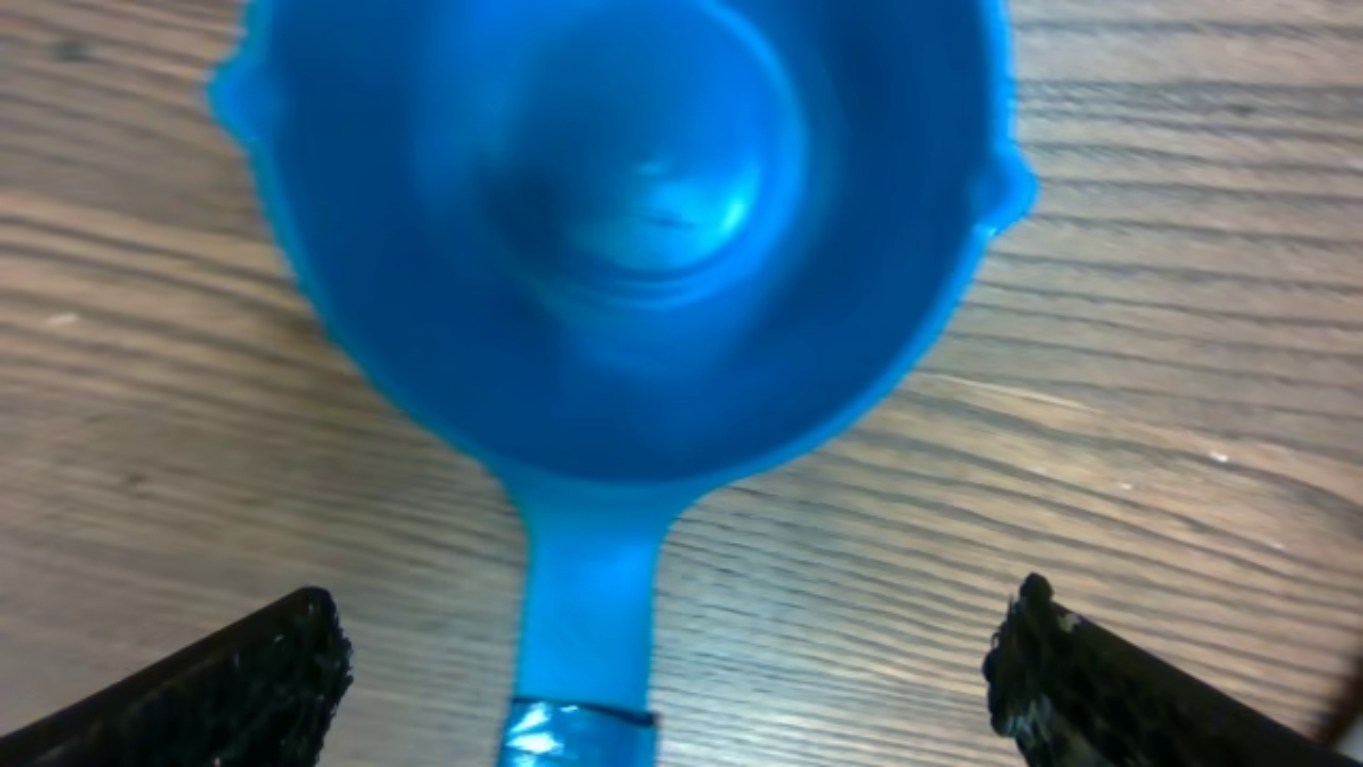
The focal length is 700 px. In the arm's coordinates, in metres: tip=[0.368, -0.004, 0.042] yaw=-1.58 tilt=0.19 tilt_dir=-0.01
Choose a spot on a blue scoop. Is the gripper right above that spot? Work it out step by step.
Blue scoop: at (635, 209)
Spot straight below the gripper: (677, 611)
Error right in the image ~ -0.009 m
Error up in the image ~ 0.055 m
Image right, in the arm's axes = (cos(yaw), sin(yaw)) = (cos(-1.58), sin(-1.58)) = (-0.009, -1.000)
Image up, in the arm's axes = (-sin(yaw), cos(yaw)) = (1.000, -0.009)
Move = error right * image right + error up * image up = -0.009 * (-0.009, -1.000) + 0.055 * (1.000, -0.009) = (0.055, 0.009) m
Target = tip + move = (0.368, -0.004) + (0.055, 0.009) = (0.423, 0.005) m
Distance to move = sqrt(0.055**2 + 0.009**2) = 0.056 m
Lined up (within 0.02 m)? 0.056 >= 0.02, so no
